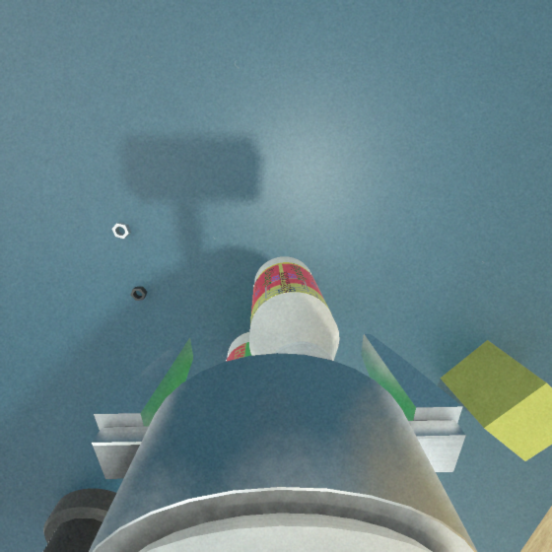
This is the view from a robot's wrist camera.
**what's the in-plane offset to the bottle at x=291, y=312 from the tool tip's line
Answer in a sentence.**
To line the gripper up with the bottle at x=291, y=312, it should move 0.3 inches right and 0.7 inches up.

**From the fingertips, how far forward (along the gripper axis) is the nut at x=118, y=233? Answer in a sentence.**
To be level with the nut at x=118, y=233, the gripper must still advance 3.2 inches.

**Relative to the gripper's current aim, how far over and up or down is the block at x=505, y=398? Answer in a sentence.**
Pointing the fingers straight at the block at x=505, y=398 calls for a shift of 6.8 inches right and 3.2 inches down.

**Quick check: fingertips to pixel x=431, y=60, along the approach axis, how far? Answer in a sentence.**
The approach-axis offset between the TCP and pixel x=431, y=60 is 3.7 inches.

